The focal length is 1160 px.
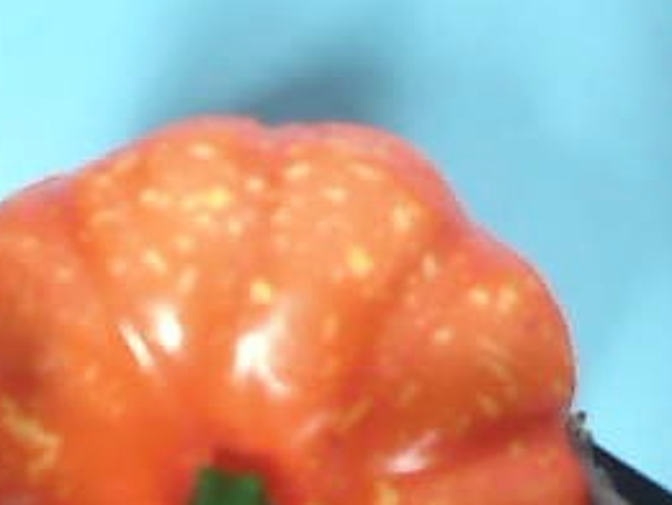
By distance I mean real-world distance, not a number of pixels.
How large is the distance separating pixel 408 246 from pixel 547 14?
0.281ft

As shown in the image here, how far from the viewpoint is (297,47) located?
186 millimetres

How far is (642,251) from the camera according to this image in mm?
189

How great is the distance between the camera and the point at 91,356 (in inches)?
4.14

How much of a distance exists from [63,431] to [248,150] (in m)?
0.03

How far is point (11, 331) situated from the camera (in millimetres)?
107

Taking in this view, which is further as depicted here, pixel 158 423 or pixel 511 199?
pixel 511 199

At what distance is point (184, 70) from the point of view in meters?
0.18

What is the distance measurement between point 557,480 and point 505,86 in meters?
0.09

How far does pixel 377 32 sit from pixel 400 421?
3.61 inches

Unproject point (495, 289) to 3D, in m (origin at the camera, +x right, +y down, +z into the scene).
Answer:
(0.015, 0.004, 0.115)

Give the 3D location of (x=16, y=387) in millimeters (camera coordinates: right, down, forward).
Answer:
(-30, 13, 106)

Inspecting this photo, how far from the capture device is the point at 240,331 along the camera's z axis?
10.6 cm

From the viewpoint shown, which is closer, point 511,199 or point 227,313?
point 227,313

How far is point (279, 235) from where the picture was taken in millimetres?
110

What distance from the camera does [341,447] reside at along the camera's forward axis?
0.11 metres

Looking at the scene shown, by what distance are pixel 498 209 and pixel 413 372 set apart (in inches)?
3.20

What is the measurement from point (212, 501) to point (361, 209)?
3.1cm

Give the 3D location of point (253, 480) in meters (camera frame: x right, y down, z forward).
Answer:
(-0.007, 0.021, 0.105)

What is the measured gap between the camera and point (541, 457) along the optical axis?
0.376 feet
